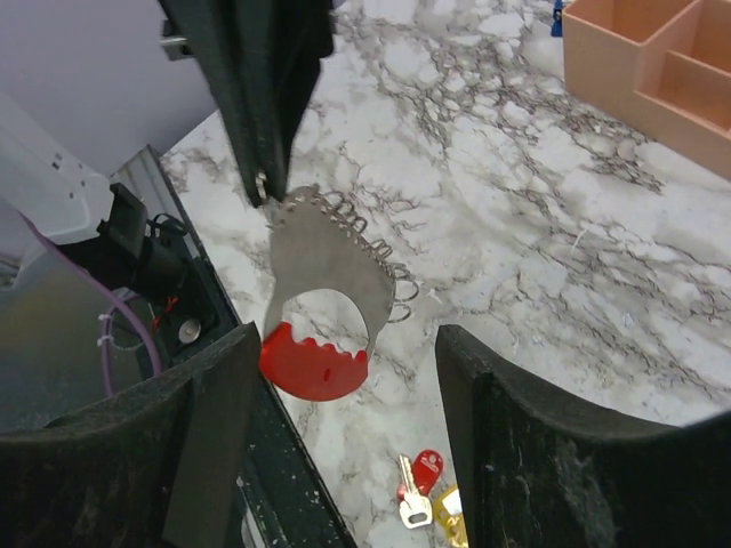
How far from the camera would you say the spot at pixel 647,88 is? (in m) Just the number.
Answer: 0.381
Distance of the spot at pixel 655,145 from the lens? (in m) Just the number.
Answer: 0.395
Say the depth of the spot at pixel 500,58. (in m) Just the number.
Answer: 0.509
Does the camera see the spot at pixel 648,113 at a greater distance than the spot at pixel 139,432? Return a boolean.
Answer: true
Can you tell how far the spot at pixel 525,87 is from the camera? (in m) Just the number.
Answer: 0.478
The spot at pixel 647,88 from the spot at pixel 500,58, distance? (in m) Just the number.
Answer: 0.178
